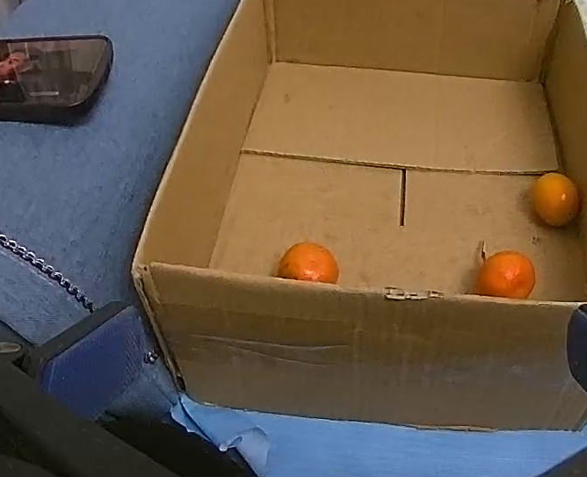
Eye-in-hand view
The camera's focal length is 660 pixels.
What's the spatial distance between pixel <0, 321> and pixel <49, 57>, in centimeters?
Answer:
About 18.3 centimetres
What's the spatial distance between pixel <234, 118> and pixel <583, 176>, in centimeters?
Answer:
About 27.5 centimetres
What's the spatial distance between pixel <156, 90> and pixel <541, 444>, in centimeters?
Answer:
About 34.9 centimetres
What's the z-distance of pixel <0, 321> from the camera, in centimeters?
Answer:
About 31.0 centimetres
